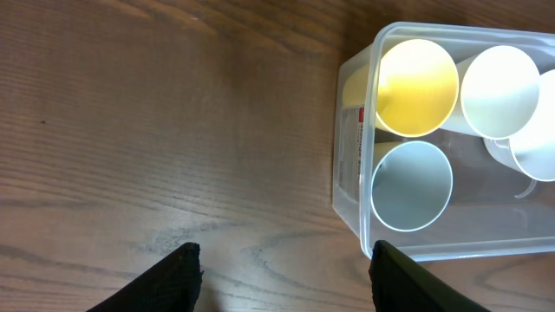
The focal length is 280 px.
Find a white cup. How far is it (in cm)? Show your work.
Position in the image: (496, 104)
Edges: (483, 136), (507, 46)
Apparent span = sqrt((507 - 483)^2 + (136 - 46)^2) = 93 px
Actual span ≈ 7.6 cm
Distance = focal length * actual span / apparent span = 280 * 7.6 / 93 = 22.9 cm
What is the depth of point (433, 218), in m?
0.248
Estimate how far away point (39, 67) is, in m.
0.246
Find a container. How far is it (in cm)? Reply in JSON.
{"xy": [496, 221], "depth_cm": 36.7}
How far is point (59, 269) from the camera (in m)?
0.270
